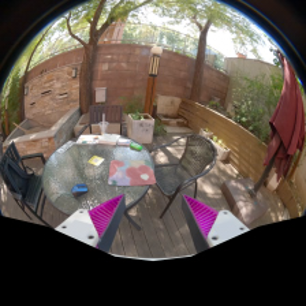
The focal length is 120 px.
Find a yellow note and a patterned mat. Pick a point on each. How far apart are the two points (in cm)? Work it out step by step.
Yellow note: at (96, 160), depth ≈ 71.0 cm
Patterned mat: at (131, 167), depth ≈ 70.9 cm
Gap across the image ≈ 24.1 cm
Depth gap = 71.0 − 70.9 = 0.1 cm
Distance = √(gap across the image² + depth gap²) = √(24.1² + 0.1²) = 24.1 cm
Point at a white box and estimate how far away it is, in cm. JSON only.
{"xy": [139, 128], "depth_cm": 217.3}
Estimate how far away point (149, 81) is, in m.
2.240
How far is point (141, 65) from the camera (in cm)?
291.2
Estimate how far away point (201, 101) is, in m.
4.185
